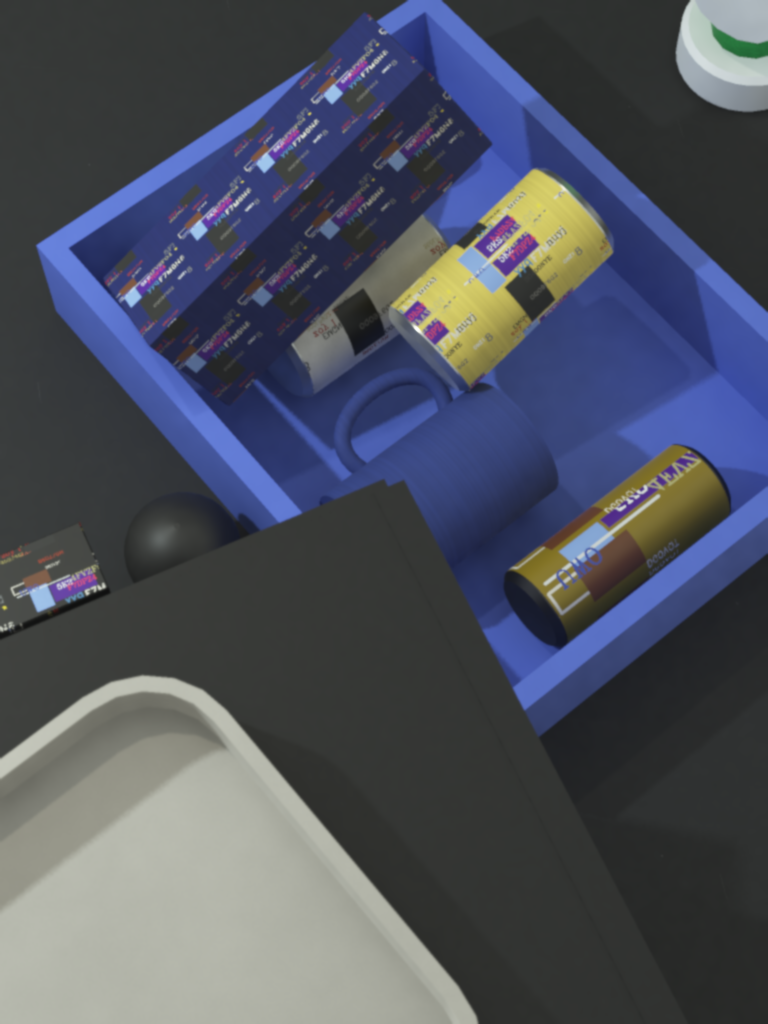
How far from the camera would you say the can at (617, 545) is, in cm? 110.0
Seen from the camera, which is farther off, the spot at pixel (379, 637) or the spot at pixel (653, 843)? spot at pixel (653, 843)
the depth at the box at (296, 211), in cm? 105.9
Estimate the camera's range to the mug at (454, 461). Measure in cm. 109.5
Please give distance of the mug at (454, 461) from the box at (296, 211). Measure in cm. 16.3
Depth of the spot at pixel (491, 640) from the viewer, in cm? 113.2
